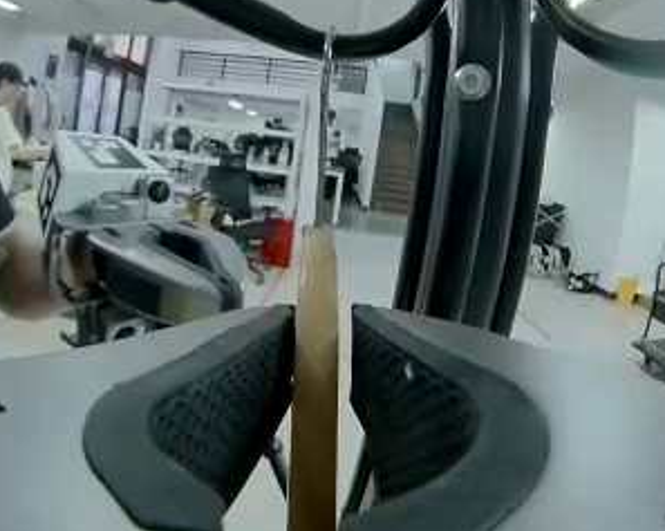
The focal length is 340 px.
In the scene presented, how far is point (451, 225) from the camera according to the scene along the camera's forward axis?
4.85 inches

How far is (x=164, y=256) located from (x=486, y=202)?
163 mm

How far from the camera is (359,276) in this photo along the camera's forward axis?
3771mm

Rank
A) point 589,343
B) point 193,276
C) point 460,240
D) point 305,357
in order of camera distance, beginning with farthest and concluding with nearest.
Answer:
point 589,343 → point 193,276 → point 460,240 → point 305,357

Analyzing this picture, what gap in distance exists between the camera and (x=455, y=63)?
10.1 cm

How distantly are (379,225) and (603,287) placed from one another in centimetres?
322.2

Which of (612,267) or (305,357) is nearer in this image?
(305,357)

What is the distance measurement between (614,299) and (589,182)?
1.446 meters

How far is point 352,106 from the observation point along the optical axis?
4904 millimetres

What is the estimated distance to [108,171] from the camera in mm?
196

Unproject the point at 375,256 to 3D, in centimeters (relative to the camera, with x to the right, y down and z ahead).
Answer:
(54.4, -10.5, 442.1)

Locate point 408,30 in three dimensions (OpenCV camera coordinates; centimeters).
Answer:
(3.1, -8.6, 10.4)

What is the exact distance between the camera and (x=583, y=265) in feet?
12.981

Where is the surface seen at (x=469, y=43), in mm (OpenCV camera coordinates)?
(50, -73, 95)

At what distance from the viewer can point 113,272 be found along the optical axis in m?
0.173

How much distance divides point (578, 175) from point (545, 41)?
4.956 m

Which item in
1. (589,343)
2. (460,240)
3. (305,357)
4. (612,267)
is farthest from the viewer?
(612,267)

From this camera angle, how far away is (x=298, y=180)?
4049 mm

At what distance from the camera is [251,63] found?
374.2cm

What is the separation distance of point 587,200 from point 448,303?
16.006ft

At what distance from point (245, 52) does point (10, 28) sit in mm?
3732

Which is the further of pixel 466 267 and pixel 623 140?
pixel 623 140

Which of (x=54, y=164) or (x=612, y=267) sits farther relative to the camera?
(x=612, y=267)
